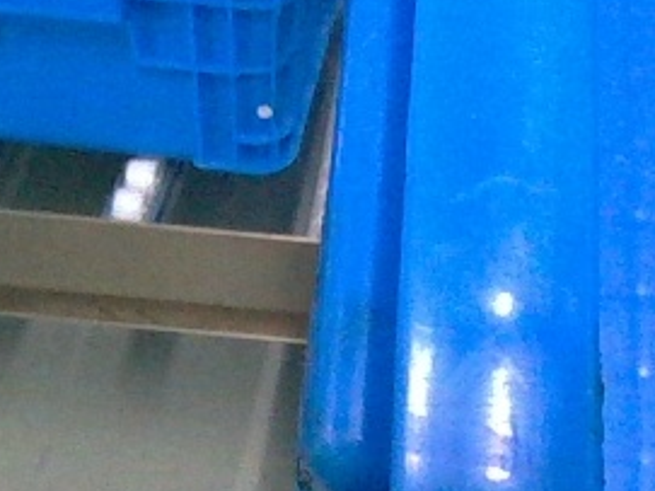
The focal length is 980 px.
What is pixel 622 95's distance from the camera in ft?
0.864

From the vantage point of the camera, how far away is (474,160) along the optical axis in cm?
7.7

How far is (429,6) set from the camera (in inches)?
3.31

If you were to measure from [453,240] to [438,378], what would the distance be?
0.036ft

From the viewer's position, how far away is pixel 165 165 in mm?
729

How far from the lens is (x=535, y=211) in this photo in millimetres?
75

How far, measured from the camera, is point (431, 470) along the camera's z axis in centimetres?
6.8

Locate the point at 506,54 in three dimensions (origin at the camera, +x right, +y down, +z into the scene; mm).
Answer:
(15, -15, 81)

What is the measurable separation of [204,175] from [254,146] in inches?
3.34

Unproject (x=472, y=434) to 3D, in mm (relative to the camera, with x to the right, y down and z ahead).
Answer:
(11, 14, 70)

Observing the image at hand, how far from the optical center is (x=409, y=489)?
0.222ft

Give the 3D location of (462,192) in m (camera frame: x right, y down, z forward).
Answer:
(0.011, -0.004, 0.076)

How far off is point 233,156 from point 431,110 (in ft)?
2.060

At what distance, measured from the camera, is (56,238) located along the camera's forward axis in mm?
653

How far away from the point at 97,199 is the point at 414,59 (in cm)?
65.2

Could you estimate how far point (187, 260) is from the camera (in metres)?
0.654
